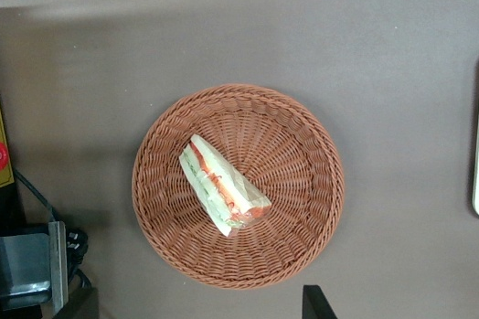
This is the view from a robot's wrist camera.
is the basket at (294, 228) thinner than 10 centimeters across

No.

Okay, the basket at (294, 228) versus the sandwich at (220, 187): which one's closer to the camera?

The sandwich.

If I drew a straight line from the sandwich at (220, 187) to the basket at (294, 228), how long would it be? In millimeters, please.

Approximately 161 millimeters.

